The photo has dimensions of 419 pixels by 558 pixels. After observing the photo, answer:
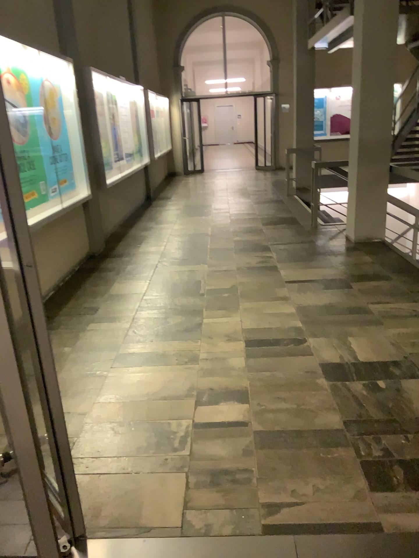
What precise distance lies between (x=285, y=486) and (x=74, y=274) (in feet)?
11.9

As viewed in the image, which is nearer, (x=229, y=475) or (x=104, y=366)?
(x=229, y=475)

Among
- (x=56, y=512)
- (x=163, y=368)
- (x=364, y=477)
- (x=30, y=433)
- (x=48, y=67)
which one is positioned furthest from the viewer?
(x=48, y=67)

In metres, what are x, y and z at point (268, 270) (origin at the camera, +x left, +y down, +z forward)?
(-0.61, -0.03, 4.73)

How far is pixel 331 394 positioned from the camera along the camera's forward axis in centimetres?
257

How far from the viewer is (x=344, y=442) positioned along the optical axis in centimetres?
218

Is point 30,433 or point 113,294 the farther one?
point 113,294

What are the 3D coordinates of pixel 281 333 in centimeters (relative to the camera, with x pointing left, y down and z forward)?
(-53, 44, 335)

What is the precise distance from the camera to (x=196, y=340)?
3338 millimetres

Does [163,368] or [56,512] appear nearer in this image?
[56,512]

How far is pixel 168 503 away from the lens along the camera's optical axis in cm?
188

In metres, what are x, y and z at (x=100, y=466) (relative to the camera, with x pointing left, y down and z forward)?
(0.49, 0.88, 2.12)

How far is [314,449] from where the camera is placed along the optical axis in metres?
2.15

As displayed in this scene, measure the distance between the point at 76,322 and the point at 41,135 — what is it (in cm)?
182

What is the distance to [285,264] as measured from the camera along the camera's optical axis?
4.88m

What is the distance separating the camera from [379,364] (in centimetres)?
287

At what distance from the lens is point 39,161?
4.29 metres

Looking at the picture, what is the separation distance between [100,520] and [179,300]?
7.85 ft

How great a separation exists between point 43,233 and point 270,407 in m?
2.79

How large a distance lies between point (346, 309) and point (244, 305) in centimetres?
83

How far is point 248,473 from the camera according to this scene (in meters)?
2.03

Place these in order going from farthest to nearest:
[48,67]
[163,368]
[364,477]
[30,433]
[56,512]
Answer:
[48,67] > [163,368] > [364,477] > [56,512] > [30,433]

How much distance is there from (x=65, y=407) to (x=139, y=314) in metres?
1.34
